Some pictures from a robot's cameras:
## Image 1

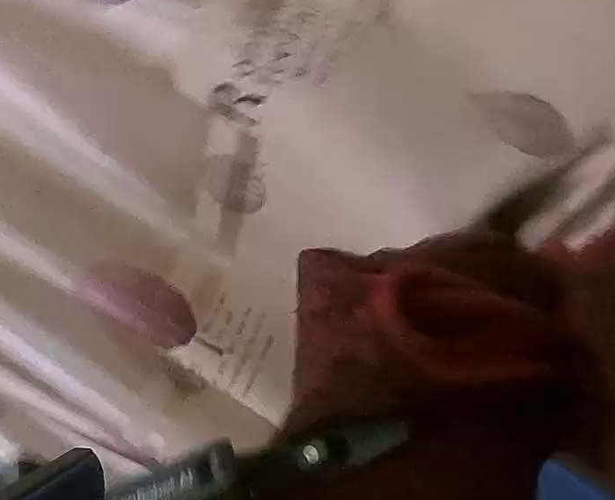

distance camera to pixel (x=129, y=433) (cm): 88.0
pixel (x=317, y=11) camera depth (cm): 48.4
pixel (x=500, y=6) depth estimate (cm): 46.1
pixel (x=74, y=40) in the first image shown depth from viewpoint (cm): 58.1
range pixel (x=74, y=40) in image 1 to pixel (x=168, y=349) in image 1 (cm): 33.2
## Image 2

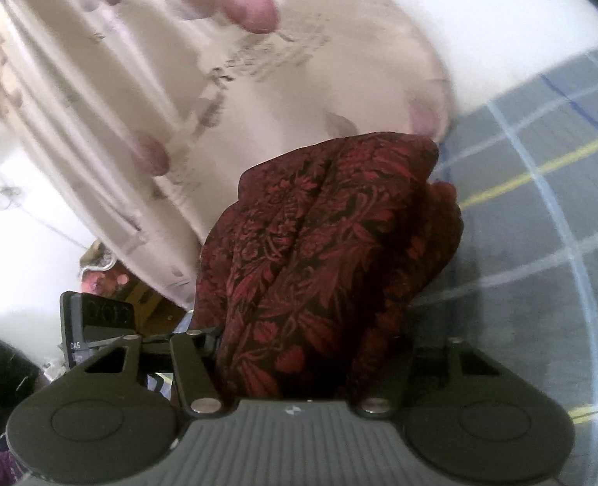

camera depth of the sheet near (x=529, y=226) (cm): 17.2
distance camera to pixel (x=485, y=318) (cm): 15.9
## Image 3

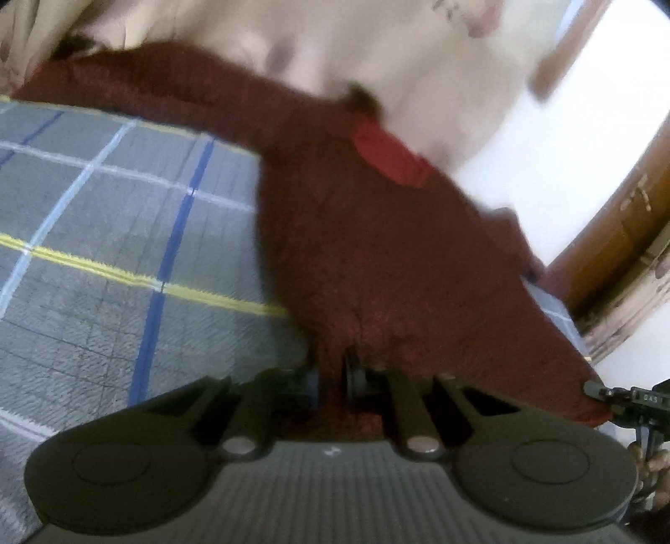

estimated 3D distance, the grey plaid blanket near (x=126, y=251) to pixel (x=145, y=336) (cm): 6.5
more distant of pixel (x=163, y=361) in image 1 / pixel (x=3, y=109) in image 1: pixel (x=163, y=361) in image 1
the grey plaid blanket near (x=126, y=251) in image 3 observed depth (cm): 17.4
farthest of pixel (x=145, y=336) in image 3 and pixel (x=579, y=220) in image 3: pixel (x=579, y=220) in image 3
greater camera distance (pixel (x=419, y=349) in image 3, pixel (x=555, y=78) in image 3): pixel (x=555, y=78) in image 3
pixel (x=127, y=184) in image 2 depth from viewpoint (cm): 75.0
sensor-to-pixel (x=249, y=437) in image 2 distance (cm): 4.7
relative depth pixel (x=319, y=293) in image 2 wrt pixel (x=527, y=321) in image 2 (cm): -4.9
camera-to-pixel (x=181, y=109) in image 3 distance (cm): 30.3
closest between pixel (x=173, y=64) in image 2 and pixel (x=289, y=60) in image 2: pixel (x=289, y=60) in image 2
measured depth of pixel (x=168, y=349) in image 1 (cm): 68.7
